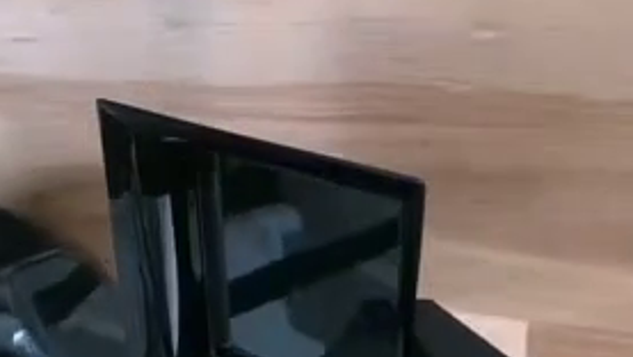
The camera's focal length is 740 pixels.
(1) I need to know: is the spot at x=449, y=133 over 0.38 m from the camera? (yes/no)
Solution: no
(2) between the spot at x=234, y=99 and the spot at x=343, y=211 which is further from camera
Solution: the spot at x=234, y=99
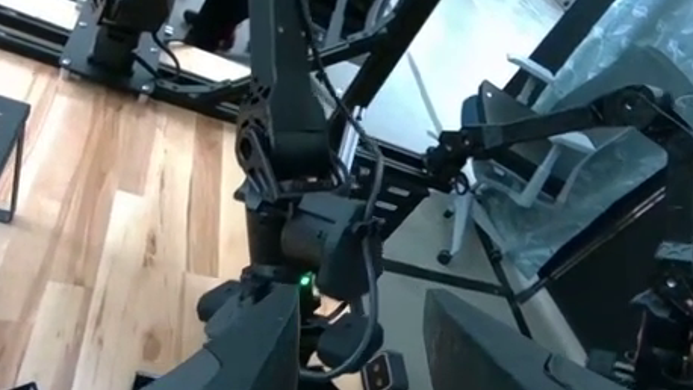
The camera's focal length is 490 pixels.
(3) I need to know: is the spot at x=280, y=274 over 0.88 m from the camera? (yes/no)
Solution: no
(4) between the spot at x=489, y=29 and the spot at x=50, y=218 which is further from camera
Solution: the spot at x=489, y=29
